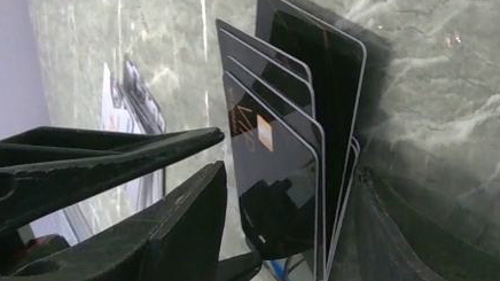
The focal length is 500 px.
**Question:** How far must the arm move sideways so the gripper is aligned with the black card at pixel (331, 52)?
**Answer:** right: 1.3 centimetres

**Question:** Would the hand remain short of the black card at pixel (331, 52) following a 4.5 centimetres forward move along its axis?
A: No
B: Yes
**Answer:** A

